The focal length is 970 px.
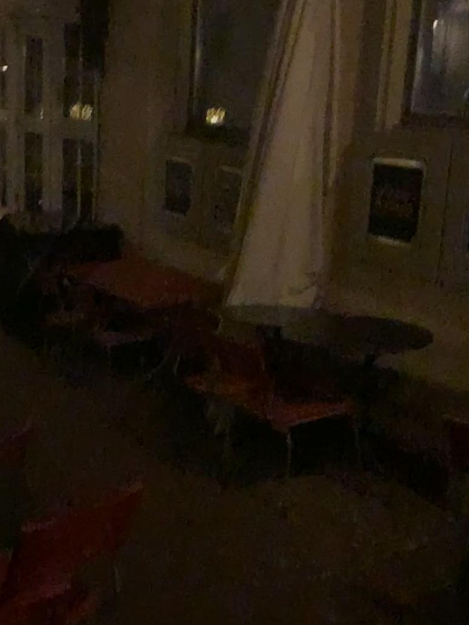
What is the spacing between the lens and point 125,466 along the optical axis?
4.69 m

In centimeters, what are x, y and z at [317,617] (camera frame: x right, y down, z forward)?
(28, 105, 338)

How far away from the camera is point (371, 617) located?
3381 mm

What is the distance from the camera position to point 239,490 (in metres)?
4.51

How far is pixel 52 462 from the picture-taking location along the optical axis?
4.69 meters

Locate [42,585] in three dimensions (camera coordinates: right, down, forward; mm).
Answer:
(-380, 542, 1930)

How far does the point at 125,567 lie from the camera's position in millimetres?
3738

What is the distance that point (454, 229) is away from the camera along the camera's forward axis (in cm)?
468

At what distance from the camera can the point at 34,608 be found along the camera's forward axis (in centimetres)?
190

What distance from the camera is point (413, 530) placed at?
407 centimetres

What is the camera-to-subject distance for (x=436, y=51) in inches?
195
